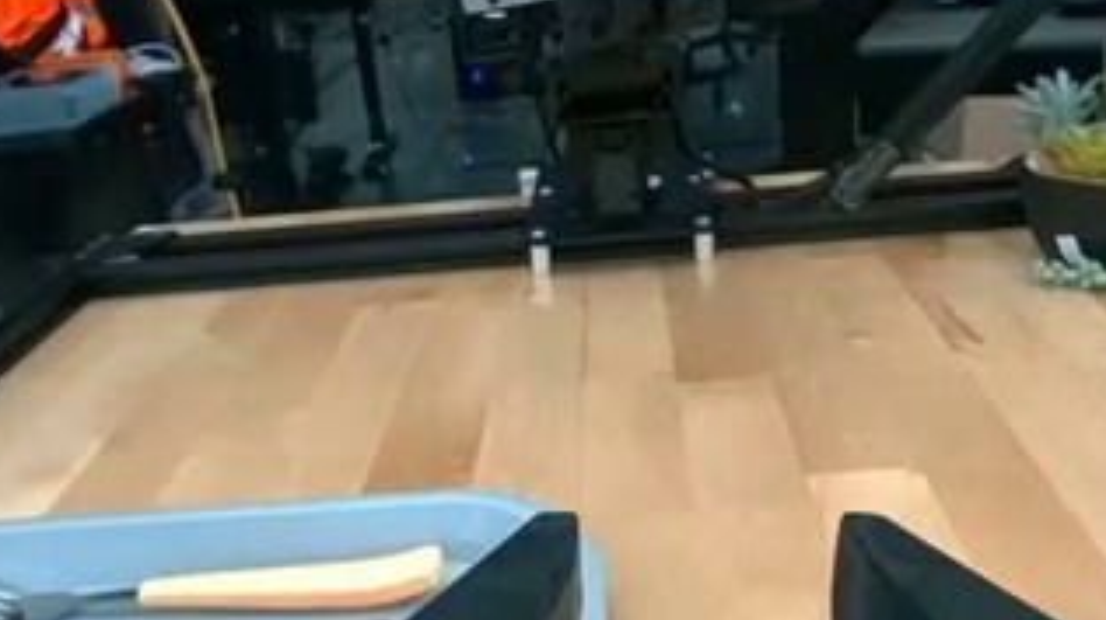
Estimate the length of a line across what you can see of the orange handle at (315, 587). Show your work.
Real size ≈ 11.0 cm
Endpoints: (146, 607), (438, 573)
Size in the image = √((438 - 146)² + (607 - 573)²) = 294 px
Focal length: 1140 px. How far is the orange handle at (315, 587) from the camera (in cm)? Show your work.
Distance from the camera = focal length · real size / size in the image = 1140 · 11.0 / 294 = 42.7 cm
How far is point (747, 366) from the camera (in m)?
0.593
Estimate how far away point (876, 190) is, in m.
0.804
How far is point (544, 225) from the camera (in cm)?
76.3
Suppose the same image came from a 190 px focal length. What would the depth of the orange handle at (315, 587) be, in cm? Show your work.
Distance from the camera = focal length · real size / size in the image = 190 · 11.0 / 294 = 7.1 cm
